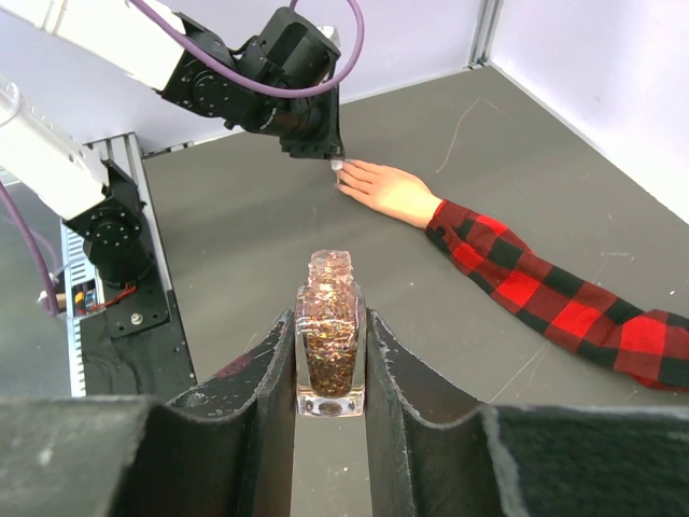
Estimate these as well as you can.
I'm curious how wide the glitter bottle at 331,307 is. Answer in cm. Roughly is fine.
Looks like 2 centimeters.

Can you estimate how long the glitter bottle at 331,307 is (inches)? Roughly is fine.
I'd guess 2 inches.

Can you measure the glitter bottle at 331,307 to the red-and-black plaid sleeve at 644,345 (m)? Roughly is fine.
They're about 0.45 meters apart.

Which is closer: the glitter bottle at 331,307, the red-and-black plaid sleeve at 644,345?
The glitter bottle.

